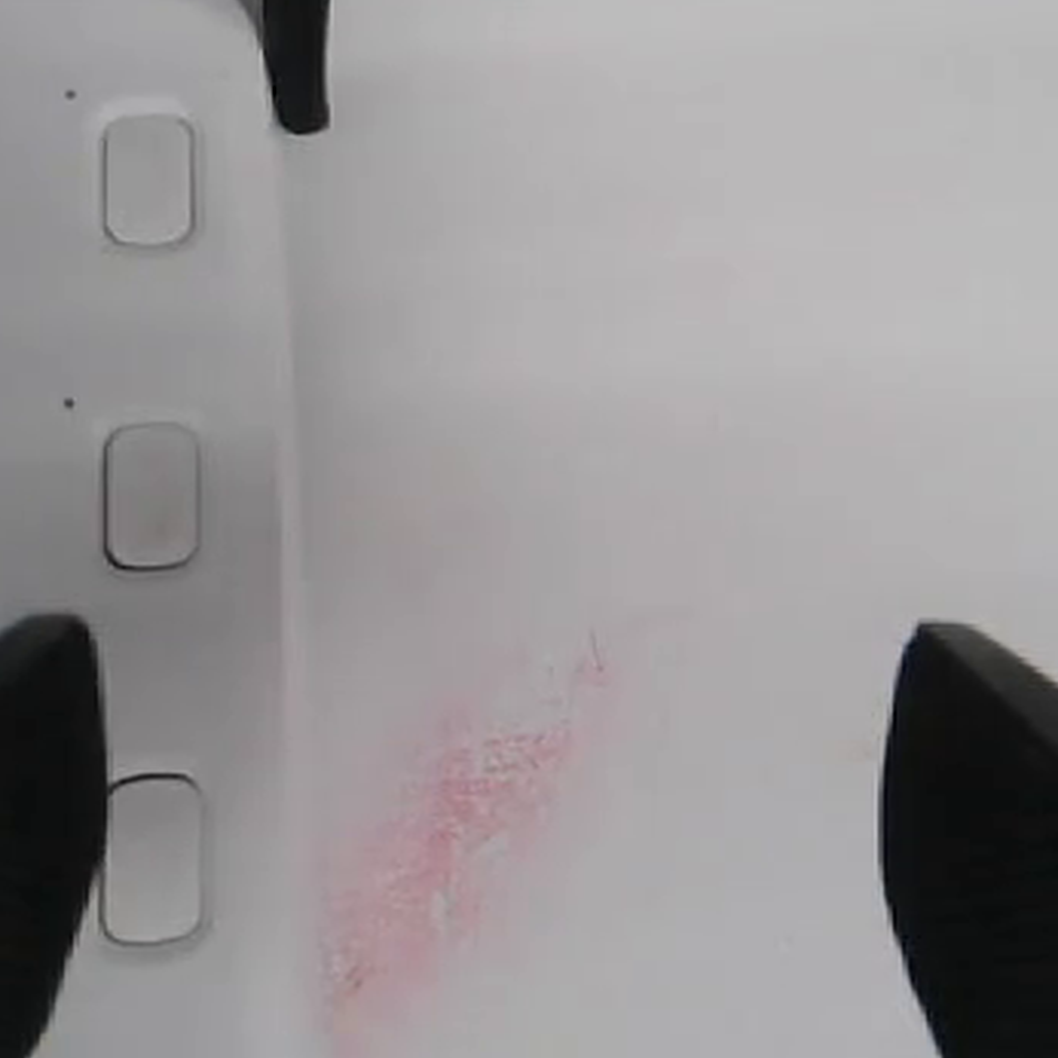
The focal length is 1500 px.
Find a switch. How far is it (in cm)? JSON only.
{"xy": [148, 854], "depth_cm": 17.4}
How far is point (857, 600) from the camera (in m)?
0.217
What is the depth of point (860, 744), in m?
0.212
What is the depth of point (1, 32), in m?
0.200
